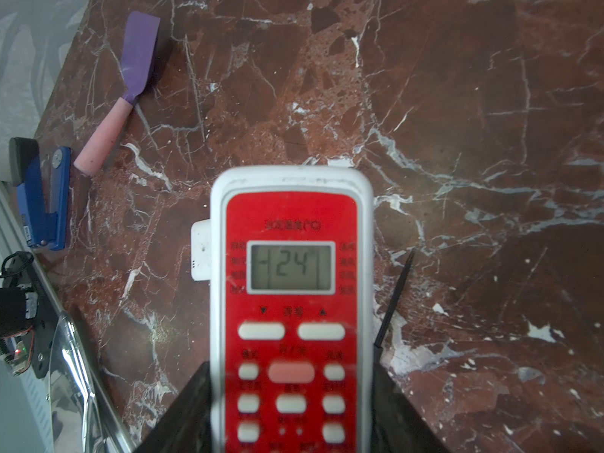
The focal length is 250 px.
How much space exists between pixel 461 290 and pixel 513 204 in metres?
0.06

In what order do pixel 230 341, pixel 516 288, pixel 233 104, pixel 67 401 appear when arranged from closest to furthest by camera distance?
pixel 230 341
pixel 516 288
pixel 233 104
pixel 67 401

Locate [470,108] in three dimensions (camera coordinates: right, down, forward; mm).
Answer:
(112, -74, 179)

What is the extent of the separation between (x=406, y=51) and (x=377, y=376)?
21.3 cm

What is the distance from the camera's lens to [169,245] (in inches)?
10.73

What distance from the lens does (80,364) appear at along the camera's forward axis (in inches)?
11.28

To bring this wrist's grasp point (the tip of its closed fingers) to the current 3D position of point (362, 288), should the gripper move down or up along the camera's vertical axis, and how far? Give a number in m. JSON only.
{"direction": "up", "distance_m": 0.033}

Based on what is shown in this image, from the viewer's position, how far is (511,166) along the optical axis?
165mm

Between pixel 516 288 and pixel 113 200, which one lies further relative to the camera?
pixel 113 200

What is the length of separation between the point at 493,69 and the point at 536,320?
0.15 m

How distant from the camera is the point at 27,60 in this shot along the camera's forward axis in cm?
44.7

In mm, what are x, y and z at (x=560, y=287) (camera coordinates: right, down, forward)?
(141, 31, 148)

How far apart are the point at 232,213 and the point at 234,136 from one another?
19.9cm

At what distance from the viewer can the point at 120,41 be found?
0.36 m

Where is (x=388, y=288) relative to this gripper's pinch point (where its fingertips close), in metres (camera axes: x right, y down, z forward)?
(0.067, -0.010, 0.090)

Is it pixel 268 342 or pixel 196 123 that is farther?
pixel 196 123

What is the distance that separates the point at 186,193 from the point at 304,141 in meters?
0.14

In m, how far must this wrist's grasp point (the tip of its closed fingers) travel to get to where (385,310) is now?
0.11

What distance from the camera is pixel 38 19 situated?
43.6 centimetres

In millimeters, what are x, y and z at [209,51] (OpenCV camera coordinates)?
(-106, -185, 284)

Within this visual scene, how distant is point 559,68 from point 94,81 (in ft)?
1.75

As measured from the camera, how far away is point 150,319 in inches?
10.62

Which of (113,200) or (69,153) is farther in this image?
(69,153)

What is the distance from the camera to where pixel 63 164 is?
372 mm

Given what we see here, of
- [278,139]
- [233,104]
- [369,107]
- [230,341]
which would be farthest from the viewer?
[233,104]

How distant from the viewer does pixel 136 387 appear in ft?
0.87

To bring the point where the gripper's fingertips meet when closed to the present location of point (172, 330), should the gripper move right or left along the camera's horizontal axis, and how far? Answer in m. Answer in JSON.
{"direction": "left", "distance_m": 0.127}
